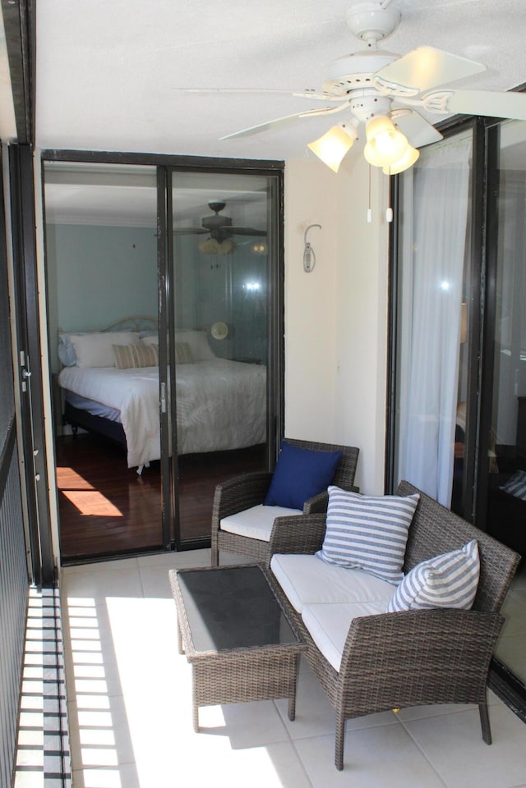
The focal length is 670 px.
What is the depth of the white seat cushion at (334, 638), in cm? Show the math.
Opposite edges: (302, 611), (386, 611)
Actual size ≈ 33.3 cm
Size in pixels = 386 − 302 = 84 px
Depth = focal length × actual size / size in pixels = 670 × 33.3 / 84 = 265.6 cm
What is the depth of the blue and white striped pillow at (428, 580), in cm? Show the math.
Opposite edges: (395, 589), (477, 589)
Actual size ≈ 29.9 cm
Size in pixels = 477 − 395 = 82 px
Depth = focal length × actual size / size in pixels = 670 × 29.9 / 82 = 244.3 cm
